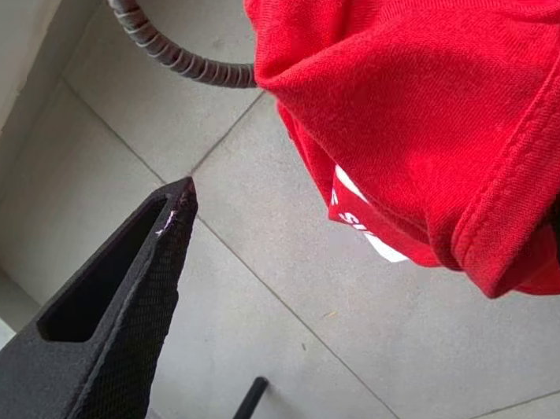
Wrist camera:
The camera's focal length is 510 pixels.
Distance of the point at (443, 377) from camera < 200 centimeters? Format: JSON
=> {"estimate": true}
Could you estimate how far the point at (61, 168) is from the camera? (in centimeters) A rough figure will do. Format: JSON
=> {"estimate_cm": 89}
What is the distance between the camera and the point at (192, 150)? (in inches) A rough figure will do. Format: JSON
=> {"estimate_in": 30}
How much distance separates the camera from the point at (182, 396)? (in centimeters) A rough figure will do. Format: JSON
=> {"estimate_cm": 114}
